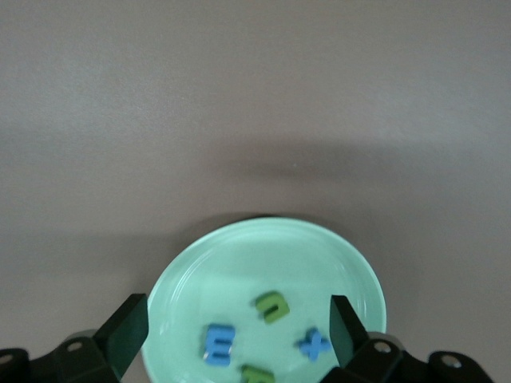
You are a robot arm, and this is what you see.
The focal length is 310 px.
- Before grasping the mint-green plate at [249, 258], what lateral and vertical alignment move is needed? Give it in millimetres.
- right by 3 mm; up by 1 mm
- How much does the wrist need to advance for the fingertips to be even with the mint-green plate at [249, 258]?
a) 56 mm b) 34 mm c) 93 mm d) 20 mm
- c) 93 mm
